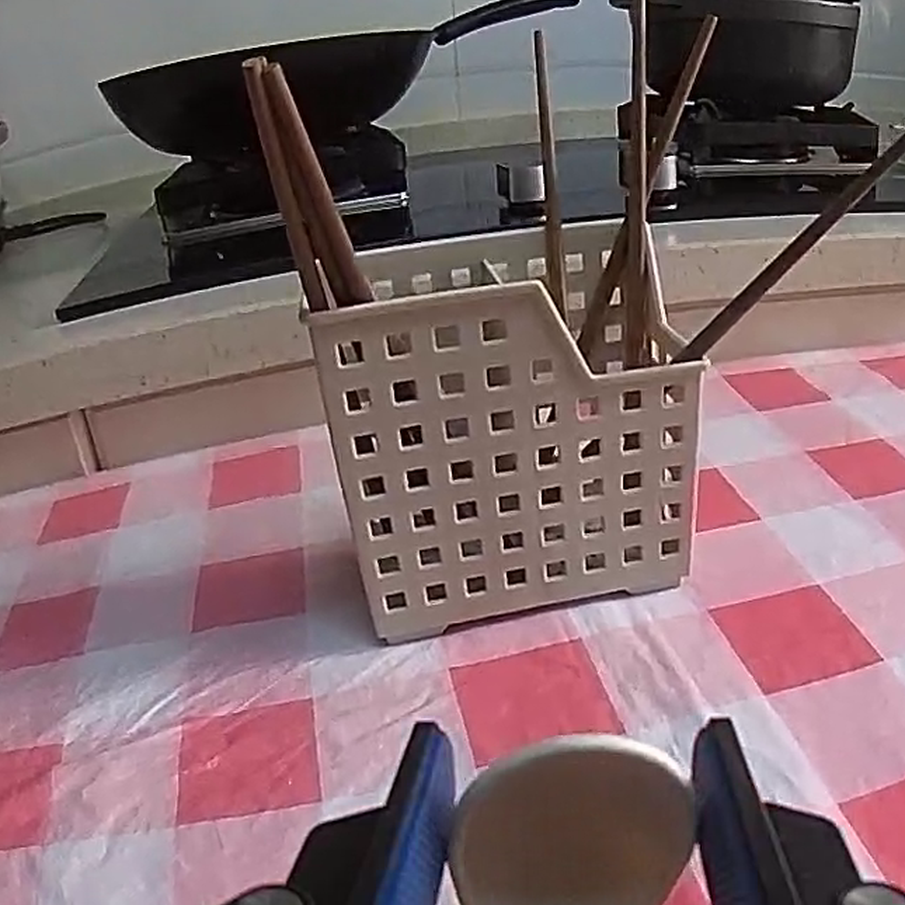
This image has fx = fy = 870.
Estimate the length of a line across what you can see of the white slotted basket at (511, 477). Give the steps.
True size ≈ 16.3 cm
Edge pixels: (481, 236), (556, 603)
Size in pixels = √((556 − 481)² + (603 − 236)²) = 375 px
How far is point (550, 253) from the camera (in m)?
0.36
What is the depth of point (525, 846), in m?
0.12
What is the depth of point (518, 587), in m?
0.36
